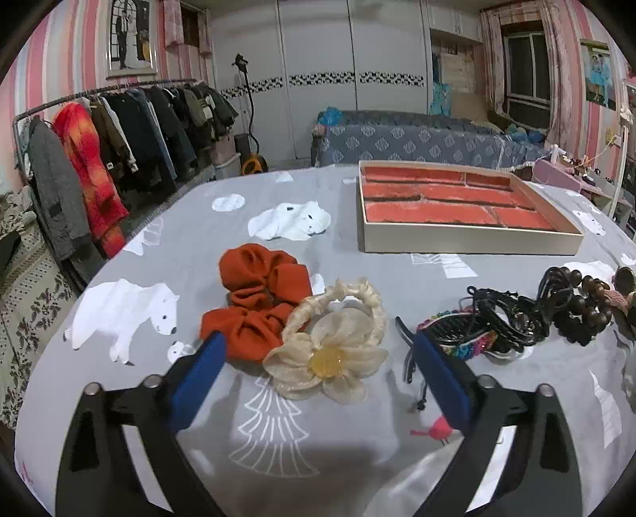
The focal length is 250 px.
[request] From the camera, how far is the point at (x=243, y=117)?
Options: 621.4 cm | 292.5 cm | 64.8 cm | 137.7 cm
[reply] 292.5 cm
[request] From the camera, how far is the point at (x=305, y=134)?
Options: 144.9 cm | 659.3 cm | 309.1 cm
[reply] 309.1 cm
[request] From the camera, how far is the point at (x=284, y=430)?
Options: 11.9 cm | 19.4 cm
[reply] 11.9 cm
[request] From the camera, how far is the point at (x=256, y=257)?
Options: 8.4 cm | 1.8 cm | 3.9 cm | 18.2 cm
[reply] 18.2 cm
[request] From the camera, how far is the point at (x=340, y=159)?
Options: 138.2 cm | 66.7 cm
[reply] 138.2 cm
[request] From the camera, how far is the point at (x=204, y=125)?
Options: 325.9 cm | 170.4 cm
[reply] 170.4 cm
